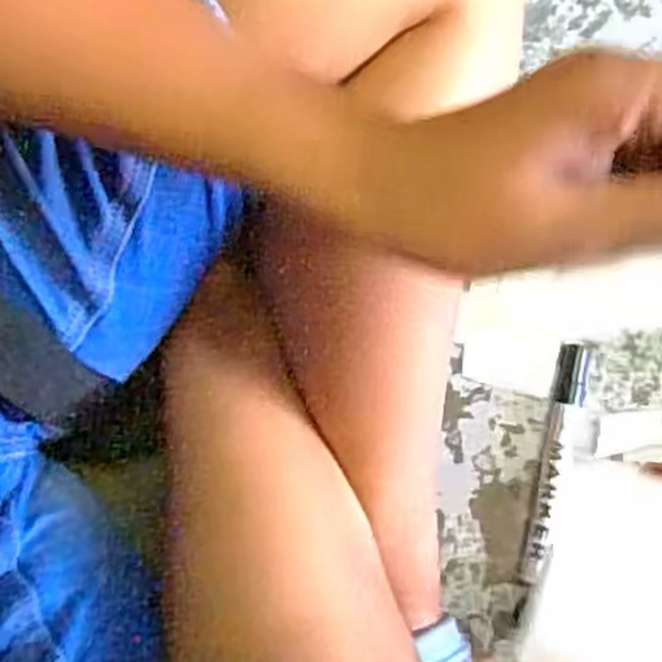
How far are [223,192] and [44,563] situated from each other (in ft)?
0.595

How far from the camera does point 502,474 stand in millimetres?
515

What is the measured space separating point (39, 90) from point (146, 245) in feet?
0.398

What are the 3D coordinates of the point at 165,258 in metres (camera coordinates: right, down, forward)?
(-0.076, -0.036, 0.404)

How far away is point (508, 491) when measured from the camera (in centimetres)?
51.4

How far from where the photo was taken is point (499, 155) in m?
0.236

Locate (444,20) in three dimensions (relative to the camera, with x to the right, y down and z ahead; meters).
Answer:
(0.047, -0.129, 0.337)

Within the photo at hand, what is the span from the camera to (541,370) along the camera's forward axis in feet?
1.702

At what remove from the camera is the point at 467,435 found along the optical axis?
1.704ft

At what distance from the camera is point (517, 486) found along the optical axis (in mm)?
514

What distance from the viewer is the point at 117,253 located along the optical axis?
14.81 inches

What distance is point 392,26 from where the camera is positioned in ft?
1.121

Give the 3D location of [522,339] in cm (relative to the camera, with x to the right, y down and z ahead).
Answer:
(11.8, 0.3, 52.3)

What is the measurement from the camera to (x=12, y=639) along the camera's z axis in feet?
1.230
